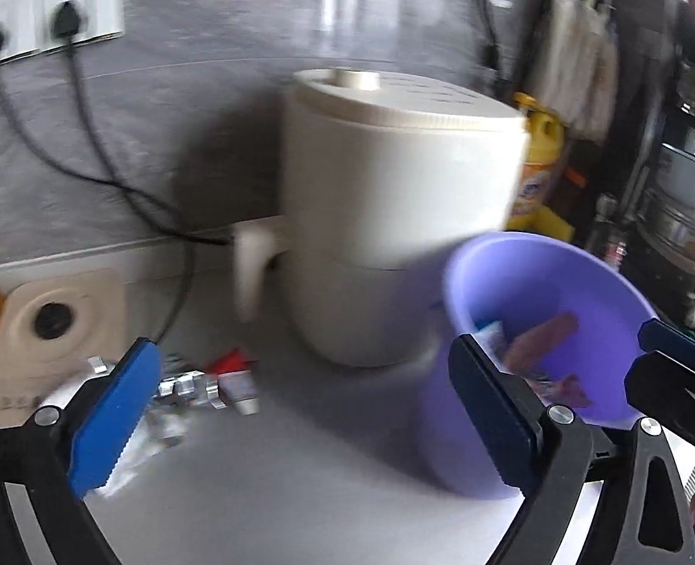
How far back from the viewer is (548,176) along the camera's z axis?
57.0cm

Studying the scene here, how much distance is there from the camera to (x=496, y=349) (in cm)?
30.9

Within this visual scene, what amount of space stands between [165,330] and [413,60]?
1.485ft

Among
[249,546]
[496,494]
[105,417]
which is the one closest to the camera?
[105,417]

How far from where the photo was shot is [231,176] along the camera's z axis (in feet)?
1.344

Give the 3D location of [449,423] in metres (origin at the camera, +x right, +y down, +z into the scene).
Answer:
(0.074, 0.101, 0.243)

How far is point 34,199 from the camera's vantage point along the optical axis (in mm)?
300

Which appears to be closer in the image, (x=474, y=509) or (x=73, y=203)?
(x=474, y=509)

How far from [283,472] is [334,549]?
0.081m

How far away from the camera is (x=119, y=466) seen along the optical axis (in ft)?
0.764

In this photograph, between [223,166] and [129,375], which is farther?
[223,166]

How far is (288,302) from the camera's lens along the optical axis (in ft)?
1.292

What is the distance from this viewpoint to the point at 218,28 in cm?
29.2

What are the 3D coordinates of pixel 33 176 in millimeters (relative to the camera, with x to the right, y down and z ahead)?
(-348, -109, 285)

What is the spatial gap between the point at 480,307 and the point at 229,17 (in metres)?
0.377

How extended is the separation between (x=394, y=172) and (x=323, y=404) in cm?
21.9

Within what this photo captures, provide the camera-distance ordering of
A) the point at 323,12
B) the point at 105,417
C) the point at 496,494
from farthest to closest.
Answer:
the point at 323,12 → the point at 496,494 → the point at 105,417

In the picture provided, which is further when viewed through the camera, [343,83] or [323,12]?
[323,12]

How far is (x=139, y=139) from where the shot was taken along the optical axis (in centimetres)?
32.9

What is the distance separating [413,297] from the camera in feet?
1.002

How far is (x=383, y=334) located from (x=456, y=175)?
0.154 m

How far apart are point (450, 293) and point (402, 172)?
84 mm

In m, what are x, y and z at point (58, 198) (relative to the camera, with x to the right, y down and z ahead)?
(-0.329, -0.088, 0.317)
